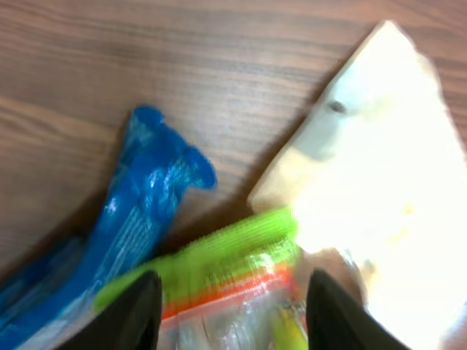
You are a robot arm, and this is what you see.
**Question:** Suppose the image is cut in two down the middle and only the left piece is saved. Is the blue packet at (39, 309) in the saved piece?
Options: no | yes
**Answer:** yes

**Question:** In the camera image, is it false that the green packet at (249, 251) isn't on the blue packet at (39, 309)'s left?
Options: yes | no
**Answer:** no

